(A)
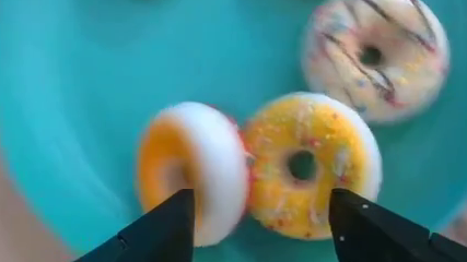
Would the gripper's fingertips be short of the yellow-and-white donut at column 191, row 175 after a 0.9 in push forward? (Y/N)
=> N
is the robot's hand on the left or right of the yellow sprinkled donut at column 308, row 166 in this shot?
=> Left
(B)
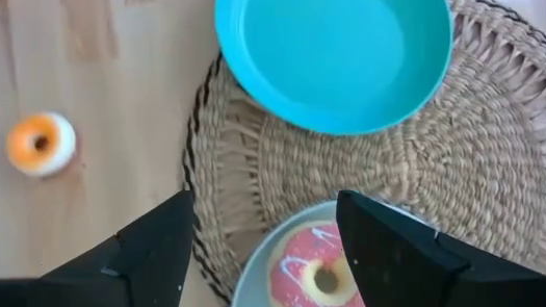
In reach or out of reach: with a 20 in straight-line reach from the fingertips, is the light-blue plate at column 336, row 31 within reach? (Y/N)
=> Y
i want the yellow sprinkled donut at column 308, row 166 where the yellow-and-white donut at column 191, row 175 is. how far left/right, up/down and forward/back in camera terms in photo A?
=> Left: 1.6 in, then down: 0.1 in, then back: 0.2 in
